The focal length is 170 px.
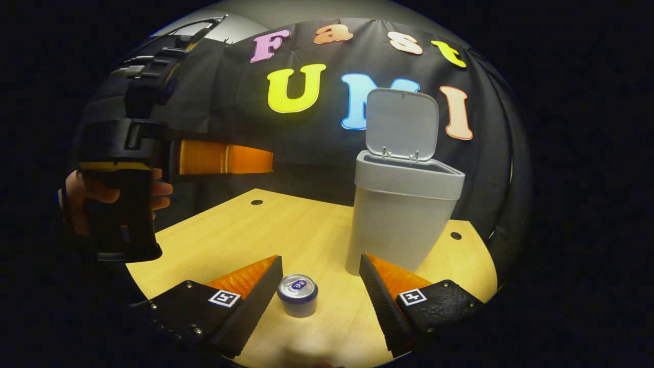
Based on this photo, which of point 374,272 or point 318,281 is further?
point 318,281

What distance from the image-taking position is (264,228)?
496mm

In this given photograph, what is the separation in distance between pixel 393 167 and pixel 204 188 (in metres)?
0.982

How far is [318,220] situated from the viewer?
22.37 inches

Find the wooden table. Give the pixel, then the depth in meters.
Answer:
(230, 235), 0.432 meters

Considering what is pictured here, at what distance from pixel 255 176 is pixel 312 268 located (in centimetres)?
62.7

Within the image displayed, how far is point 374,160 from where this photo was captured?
1.290 feet

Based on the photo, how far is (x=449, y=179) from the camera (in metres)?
0.202

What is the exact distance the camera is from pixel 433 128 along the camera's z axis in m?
0.323

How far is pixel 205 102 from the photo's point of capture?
635mm

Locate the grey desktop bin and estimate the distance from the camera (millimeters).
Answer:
(403, 214), 250 millimeters

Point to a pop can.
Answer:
[297, 295]

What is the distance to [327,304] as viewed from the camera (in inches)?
9.73

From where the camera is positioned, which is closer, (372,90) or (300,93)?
(372,90)

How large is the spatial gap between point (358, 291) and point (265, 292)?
11.24 inches

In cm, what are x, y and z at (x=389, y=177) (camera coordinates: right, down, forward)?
(10.0, -1.9, 23.4)

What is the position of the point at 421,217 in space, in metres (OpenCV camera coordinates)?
(0.170, 0.059, 0.243)

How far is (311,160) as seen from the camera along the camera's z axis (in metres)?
0.697

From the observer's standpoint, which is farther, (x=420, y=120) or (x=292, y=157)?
(x=292, y=157)

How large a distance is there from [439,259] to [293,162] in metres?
0.721
